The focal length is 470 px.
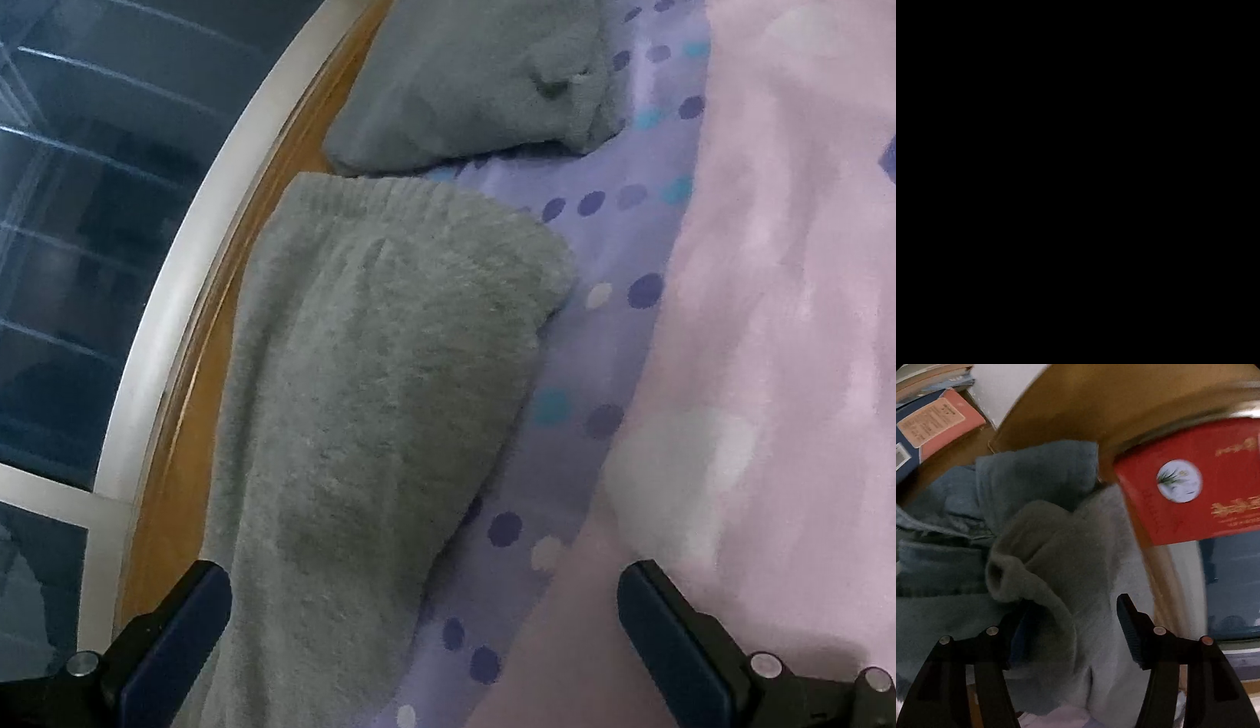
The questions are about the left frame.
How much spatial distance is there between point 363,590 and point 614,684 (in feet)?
0.31

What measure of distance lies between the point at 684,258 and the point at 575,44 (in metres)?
0.12

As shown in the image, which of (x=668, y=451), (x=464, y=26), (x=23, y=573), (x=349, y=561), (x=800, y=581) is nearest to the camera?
(x=800, y=581)

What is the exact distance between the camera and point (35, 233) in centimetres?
30.8

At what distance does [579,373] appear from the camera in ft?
0.48

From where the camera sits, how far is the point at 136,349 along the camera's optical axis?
365 mm

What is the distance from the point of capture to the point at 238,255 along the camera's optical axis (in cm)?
37.2

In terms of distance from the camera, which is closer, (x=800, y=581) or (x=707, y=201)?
(x=800, y=581)

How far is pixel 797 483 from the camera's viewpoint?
8.4 centimetres

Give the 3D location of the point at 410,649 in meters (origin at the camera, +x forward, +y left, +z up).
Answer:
(0.154, 0.013, -0.107)

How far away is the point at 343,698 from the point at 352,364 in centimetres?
13.3

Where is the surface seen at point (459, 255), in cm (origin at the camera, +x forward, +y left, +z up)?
(15.8, -0.4, 3.7)

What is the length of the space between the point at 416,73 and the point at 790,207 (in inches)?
8.52

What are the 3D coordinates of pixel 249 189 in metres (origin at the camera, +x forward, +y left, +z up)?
(0.394, 0.180, 0.169)

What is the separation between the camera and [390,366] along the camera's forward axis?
0.533ft

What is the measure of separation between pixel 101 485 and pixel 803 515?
1.631 ft

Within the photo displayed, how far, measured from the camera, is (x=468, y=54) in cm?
21.3

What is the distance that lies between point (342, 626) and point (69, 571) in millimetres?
412

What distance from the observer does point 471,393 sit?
5.99 inches

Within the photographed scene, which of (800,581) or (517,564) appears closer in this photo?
(800,581)

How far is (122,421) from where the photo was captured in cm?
36.0

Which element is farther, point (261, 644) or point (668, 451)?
point (261, 644)

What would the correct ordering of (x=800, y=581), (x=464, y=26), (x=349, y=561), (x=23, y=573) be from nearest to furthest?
(x=800, y=581) → (x=349, y=561) → (x=464, y=26) → (x=23, y=573)
